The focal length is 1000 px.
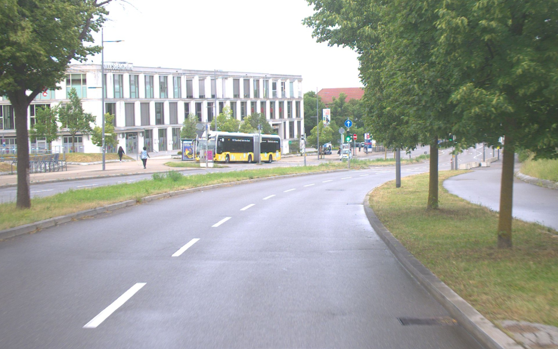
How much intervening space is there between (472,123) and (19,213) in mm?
12380

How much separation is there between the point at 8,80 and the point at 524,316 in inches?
679

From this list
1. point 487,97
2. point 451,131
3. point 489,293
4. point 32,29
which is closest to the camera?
point 489,293

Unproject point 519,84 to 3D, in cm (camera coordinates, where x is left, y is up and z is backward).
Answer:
(-280, 105, -1171)

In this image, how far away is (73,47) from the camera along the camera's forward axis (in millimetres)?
21823

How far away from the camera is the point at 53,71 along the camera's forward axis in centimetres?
2290

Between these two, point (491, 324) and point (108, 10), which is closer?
point (491, 324)

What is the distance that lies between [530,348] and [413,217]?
14418 millimetres

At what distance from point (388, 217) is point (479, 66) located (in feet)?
35.1

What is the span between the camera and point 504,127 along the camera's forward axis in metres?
11.7

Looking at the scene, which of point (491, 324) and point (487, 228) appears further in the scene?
point (487, 228)

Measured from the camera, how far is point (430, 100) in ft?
41.1

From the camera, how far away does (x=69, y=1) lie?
912 inches

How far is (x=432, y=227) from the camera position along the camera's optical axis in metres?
18.9

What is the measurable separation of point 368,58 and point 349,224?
439 cm

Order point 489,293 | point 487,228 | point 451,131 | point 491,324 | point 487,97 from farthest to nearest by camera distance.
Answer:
point 487,228
point 451,131
point 487,97
point 489,293
point 491,324

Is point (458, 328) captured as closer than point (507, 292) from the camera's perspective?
Yes

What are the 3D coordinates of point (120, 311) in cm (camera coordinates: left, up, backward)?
(154, -133, -978)

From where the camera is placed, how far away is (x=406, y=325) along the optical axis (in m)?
9.22

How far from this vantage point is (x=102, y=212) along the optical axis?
2399cm

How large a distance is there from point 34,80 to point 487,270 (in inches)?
545

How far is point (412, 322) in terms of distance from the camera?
9419 mm

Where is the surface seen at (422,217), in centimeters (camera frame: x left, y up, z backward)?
(-305, -92, -2134)
